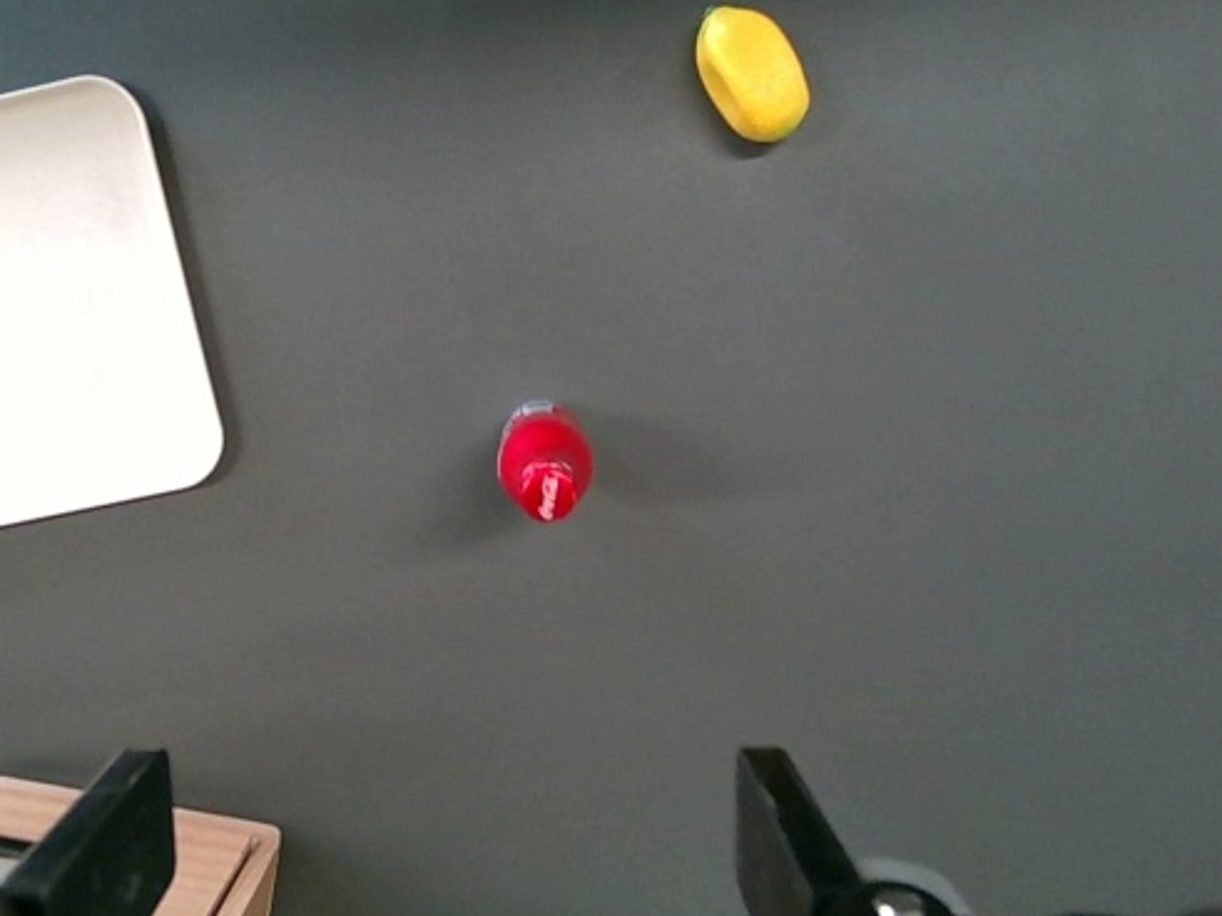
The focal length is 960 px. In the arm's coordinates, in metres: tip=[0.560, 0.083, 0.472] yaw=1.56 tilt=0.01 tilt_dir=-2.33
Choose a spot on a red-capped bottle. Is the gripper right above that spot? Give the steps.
Red-capped bottle: at (546, 454)
Going straight down, the gripper lands at: (501, 431)
Offset right in the image ≈ 0.025 m
Offset up in the image ≈ 0.007 m (as if seen from straight overhead; perspective puts the point's pixel below the landing spot)
Image right, in the arm's axes = (cos(yaw), sin(yaw)) = (cos(1.56), sin(1.56)) = (0.011, 1.000)
Image up, in the arm's axes = (-sin(yaw), cos(yaw)) = (-1.000, 0.011)
Move = offset right × image right + offset up × image up = 0.025 × (0.011, 1.000) + 0.007 × (-1.000, 0.011) = (-0.007, 0.025) m
New position = tip + move = (0.560, 0.083) + (-0.007, 0.025) = (0.553, 0.108) m
Length of the move = √((-0.007)² + 0.025²) = 0.026 m
Lined up (within 0.02 m)? 0.026 ≥ 0.02, so no
